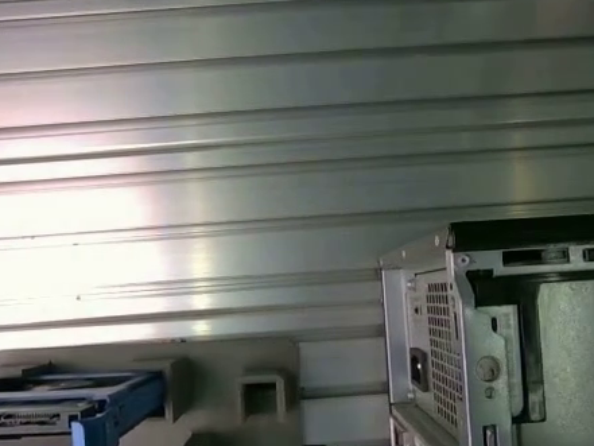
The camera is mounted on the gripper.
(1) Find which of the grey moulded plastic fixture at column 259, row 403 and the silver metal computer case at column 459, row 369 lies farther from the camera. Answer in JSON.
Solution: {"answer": "grey moulded plastic fixture"}
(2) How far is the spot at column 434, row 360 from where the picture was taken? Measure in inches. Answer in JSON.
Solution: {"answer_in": 11.6}
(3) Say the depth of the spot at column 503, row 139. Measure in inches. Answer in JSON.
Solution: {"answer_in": 15.3}
